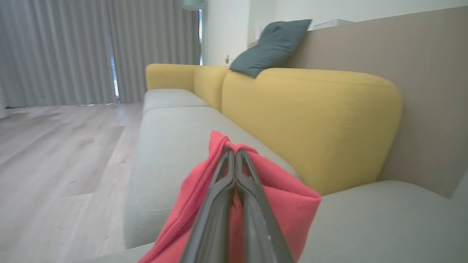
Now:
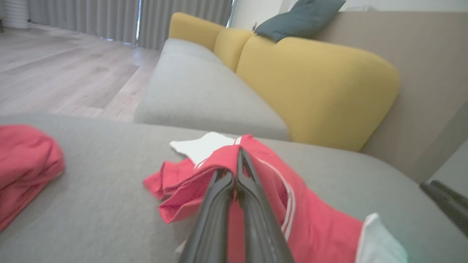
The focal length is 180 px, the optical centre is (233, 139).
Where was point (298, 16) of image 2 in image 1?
[269, 46]
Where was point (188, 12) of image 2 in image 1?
[160, 61]
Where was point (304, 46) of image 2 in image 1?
[287, 79]
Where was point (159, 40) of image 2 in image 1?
[139, 91]
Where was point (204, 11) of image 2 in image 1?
[176, 55]
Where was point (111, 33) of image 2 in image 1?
[91, 98]
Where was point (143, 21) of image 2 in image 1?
[119, 79]
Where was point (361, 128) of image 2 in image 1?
[375, 152]
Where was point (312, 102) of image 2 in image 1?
[316, 141]
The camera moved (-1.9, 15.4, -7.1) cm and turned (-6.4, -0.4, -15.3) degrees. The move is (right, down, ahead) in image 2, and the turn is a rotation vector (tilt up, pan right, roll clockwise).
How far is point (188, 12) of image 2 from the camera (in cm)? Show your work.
Same point in image 1: (160, 61)
Lens distortion: small
Corrected for the turn = (160, 61) rotated by (6.4, 0.4, 15.3) degrees = (184, 18)
Disparity in y = 18 - 12 = 6 px, too small to triangulate
Depth by eye ~ 299.9 cm
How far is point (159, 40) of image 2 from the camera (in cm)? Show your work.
Same point in image 1: (139, 91)
Lens distortion: small
Corrected for the turn = (139, 91) rotated by (6.4, 0.4, 15.3) degrees = (156, 45)
Disparity in y = 45 - 40 = 5 px, too small to triangulate
Depth by eye ~ 309.5 cm
